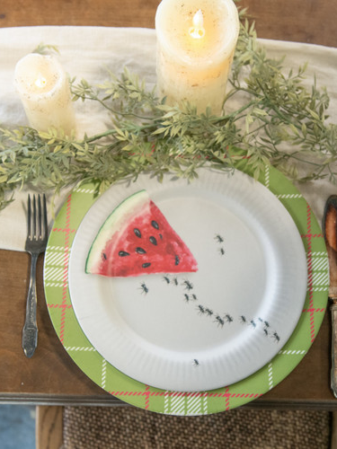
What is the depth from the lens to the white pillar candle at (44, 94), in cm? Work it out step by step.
Opposite edges: (34, 53), (48, 131)
True size parallel to the image plane ≈ 11.3 cm
Apparent size = √((48 - 34)² + (131 - 53)²) = 79 px
Focal length ≈ 480 px
Depth = focal length · true size / apparent size = 480 · 11.3 / 79 = 68.7 cm
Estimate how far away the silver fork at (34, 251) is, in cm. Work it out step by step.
Opposite edges: (38, 193), (32, 356)
True size parallel to the image plane ≈ 24.9 cm
Apparent size = √((38 - 32)² + (356 - 193)²) = 163 px
Depth = focal length · true size / apparent size = 480 · 24.9 / 163 = 73.3 cm
